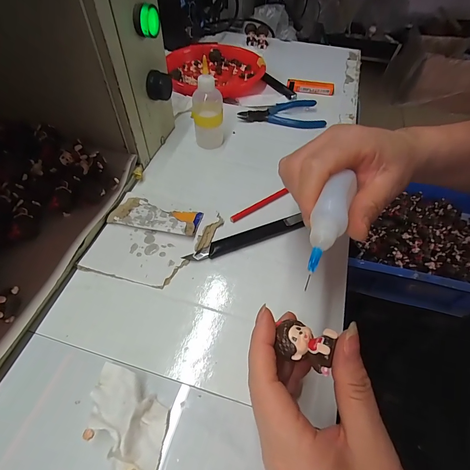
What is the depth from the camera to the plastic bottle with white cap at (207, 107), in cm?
38.3
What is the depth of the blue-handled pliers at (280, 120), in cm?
46.2
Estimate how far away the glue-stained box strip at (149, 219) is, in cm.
32.0
